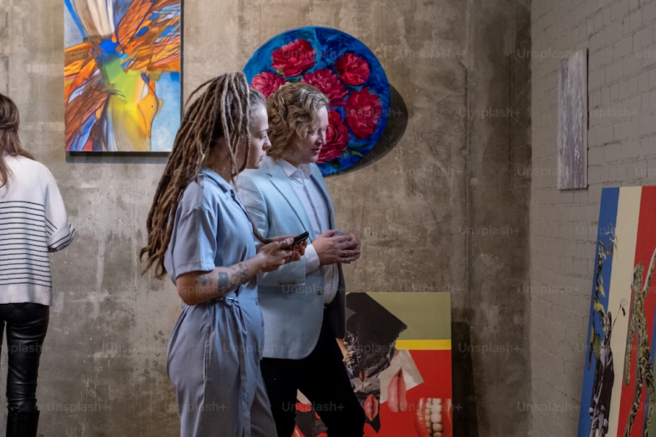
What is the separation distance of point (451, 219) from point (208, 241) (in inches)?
109

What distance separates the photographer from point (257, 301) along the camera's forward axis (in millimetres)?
2546

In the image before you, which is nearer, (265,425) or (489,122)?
(265,425)

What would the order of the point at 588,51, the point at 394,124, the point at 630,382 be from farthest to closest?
the point at 394,124, the point at 588,51, the point at 630,382

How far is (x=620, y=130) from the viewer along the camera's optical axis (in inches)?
148

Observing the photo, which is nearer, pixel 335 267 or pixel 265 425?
pixel 265 425

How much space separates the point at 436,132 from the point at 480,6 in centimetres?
69

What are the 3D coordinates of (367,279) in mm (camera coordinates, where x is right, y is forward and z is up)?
(207, 4909, -328)

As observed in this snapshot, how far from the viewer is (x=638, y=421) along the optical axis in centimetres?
298

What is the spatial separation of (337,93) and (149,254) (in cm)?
253

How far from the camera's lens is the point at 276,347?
9.77ft

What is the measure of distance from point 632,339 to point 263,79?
2430 mm

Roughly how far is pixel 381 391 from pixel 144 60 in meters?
2.12

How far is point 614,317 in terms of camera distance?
11.0ft

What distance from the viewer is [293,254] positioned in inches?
97.2

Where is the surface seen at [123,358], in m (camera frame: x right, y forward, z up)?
(-1.10, 4.83, -0.75)

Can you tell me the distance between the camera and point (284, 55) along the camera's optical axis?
15.9ft

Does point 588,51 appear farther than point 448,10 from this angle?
No

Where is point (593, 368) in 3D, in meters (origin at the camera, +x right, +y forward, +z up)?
(0.99, 3.51, -0.56)

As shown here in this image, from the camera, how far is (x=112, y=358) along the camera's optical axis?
4.83 metres

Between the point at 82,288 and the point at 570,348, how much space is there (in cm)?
250

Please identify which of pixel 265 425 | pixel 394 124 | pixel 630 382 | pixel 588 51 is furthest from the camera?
pixel 394 124

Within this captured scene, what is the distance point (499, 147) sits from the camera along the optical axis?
16.3 ft
